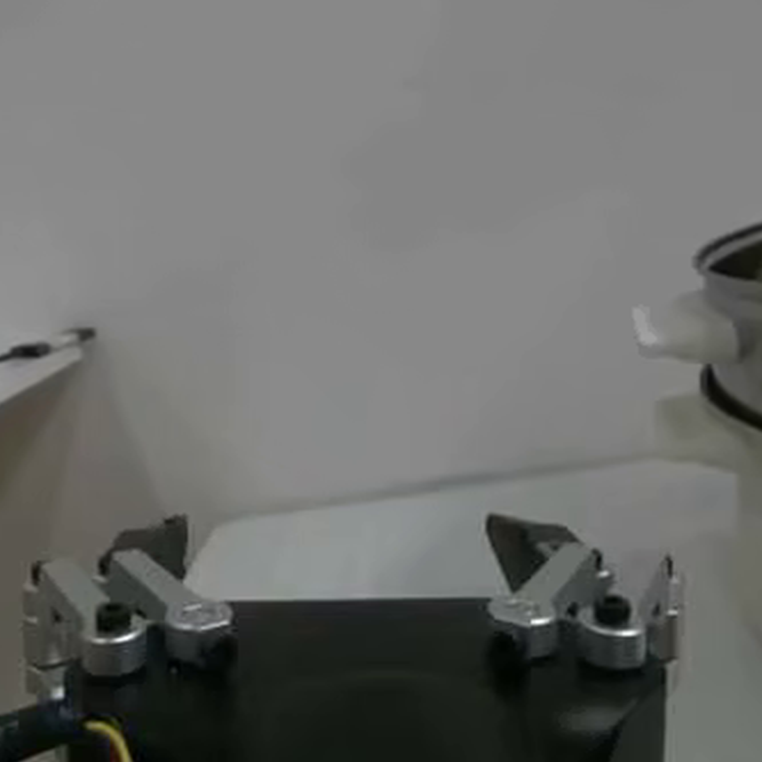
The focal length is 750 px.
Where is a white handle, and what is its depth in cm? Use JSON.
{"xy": [683, 328], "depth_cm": 39.0}
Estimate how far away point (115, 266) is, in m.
0.74
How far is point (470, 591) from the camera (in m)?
0.55
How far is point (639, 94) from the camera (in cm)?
62.5
